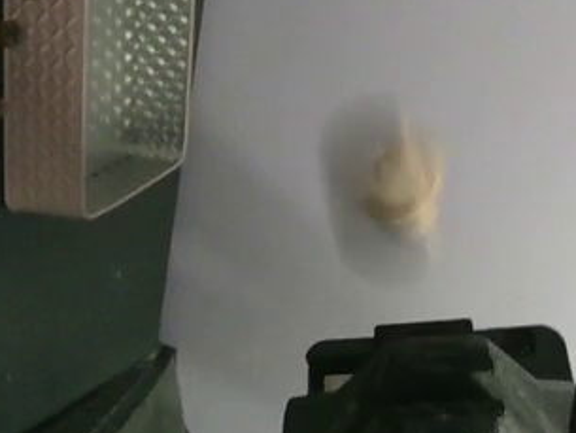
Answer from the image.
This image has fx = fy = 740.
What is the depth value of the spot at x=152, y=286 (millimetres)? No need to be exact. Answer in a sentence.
It's about 744 mm away.
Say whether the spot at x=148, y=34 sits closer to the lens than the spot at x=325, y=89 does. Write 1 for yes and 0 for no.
1
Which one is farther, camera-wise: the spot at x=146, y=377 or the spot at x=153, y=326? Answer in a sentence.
The spot at x=153, y=326 is more distant.
